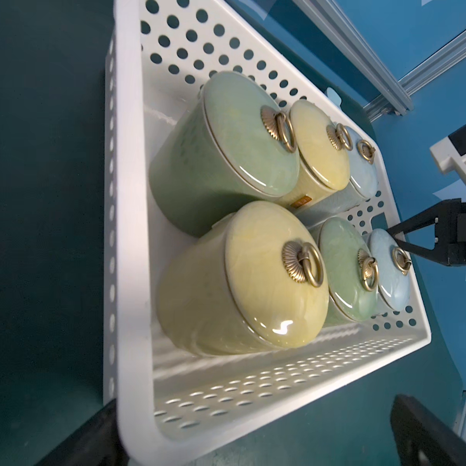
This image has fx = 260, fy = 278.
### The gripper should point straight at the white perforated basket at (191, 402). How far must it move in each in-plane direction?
Left 0.043m / down 0.047m

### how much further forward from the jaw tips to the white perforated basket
~0.033m

